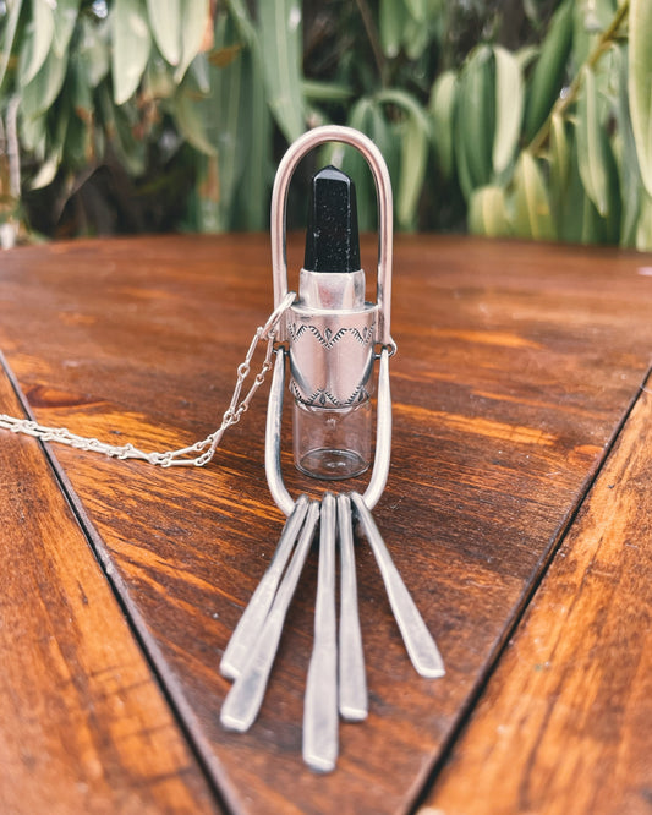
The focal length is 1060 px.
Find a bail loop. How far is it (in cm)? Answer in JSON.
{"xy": [383, 215], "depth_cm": 20.6}
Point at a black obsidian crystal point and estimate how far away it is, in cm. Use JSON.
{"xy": [332, 224], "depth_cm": 19.7}
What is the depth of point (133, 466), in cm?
22.0
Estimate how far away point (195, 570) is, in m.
0.179
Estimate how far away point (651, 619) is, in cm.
16.8
